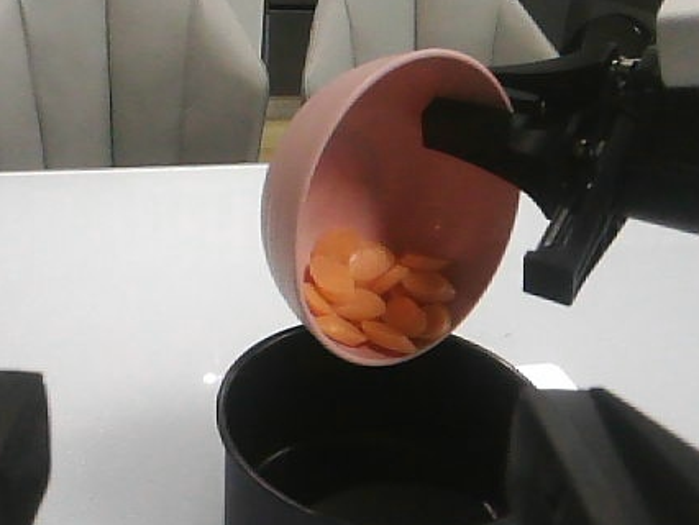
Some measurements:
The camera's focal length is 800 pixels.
Need depth of point (691, 40) from the camera.
[a] 25.4 centimetres
[b] 46.0 centimetres
-> a
distance camera point (483, 187)
[a] 86.7 centimetres
[b] 37.5 centimetres
[c] 57.0 centimetres
-> b
Can you see whether point (652, 374) or point (287, 371) is farther from the camera?
[a] point (652, 374)
[b] point (287, 371)
-> a
For point (115, 12) and point (330, 176), whose distance to the camera is larger?
[a] point (330, 176)
[b] point (115, 12)
-> b
What is the depth value of point (386, 33)?
[a] 136.9 centimetres
[b] 82.5 centimetres
-> a
